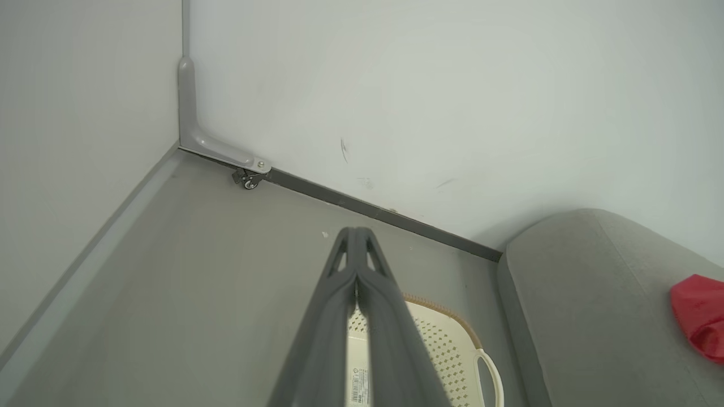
Estimate depth: point [320, 243]. [cm] -> ~66.1 cm
Depth-wise, point [445, 183] or the basket at pixel [447, 345]: which comes first? -> the basket at pixel [447, 345]
What distance separates the basket at pixel [447, 345] from point [445, 183] (cm)? -> ~35.9 cm
Next, the distance between point [455, 138] and point [102, 320]. [cm] -> ~71.3 cm
How far away does point [102, 320] sit from the point where this was shot (cm)? -> ~41.4 cm
Determine whether point [622, 196] is positioned at a distance of less than 100 cm from the camera. -> yep
How far back from the lens is point [70, 117] (cm)? -> ~30.4 cm
